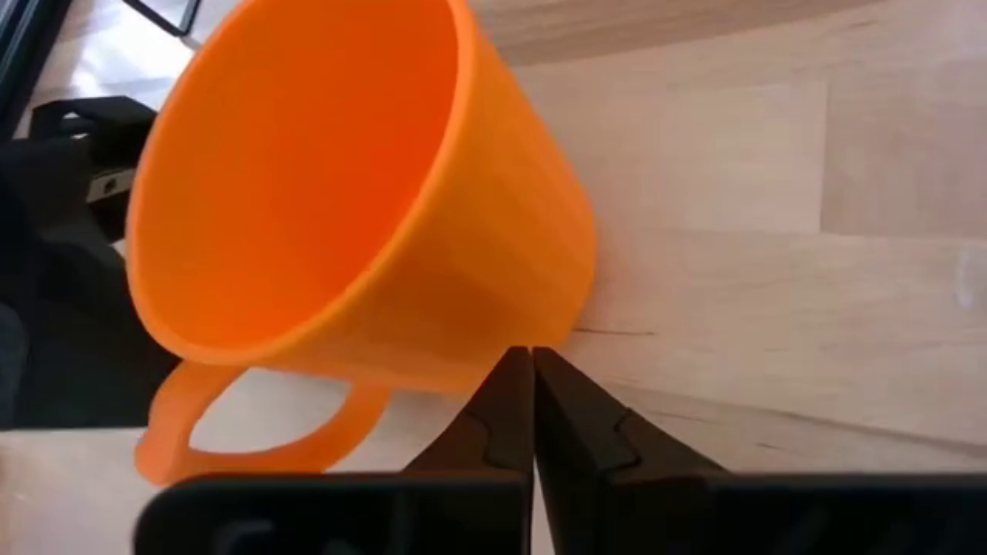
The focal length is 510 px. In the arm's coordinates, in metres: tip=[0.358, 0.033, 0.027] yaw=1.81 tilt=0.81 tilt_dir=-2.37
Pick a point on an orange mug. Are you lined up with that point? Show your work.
Orange mug: pixel (361, 244)
Where the gripper would land if it went straight down: (597, 386)
Error right in the image ~ -0.068 m
Error up in the image ~ 0.046 m
Image right, in the arm's axes = (cos(yaw), sin(yaw)) = (cos(1.81), sin(1.81)) = (-0.237, 0.972)
Image up, in the arm's axes = (-sin(yaw), cos(yaw)) = (-0.972, -0.237)
Move = error right * image right + error up * image up = -0.068 * (-0.237, 0.972) + 0.046 * (-0.972, -0.237) = (-0.029, -0.077) m
Target = tip + move = (0.358, 0.033) + (-0.029, -0.077) = (0.329, -0.044) m
Length of the move = sqrt((-0.029)**2 + (-0.077)**2) = 0.082 m
Lined up (within 0.02 m)? 0.082 >= 0.02, so no
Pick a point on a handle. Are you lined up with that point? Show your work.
Handle: pixel (170, 461)
Where the gripper would land if it went straight down: (597, 386)
Error right in the image ~ -0.081 m
Error up in the image ~ -0.020 m
Image right, in the arm's axes = (cos(yaw), sin(yaw)) = (cos(1.81), sin(1.81)) = (-0.237, 0.972)
Image up, in the arm's axes = (-sin(yaw), cos(yaw)) = (-0.972, -0.237)
Move = error right * image right + error up * image up = -0.081 * (-0.237, 0.972) + (-0.020) * (-0.972, -0.237) = (0.039, -0.074) m
Target = tip + move = (0.358, 0.033) + (0.039, -0.074) = (0.397, -0.041) m
Length of the move = sqrt(0.039**2 + (-0.074)**2) = 0.084 m
Lined up (within 0.02 m)? 0.084 >= 0.02, so no
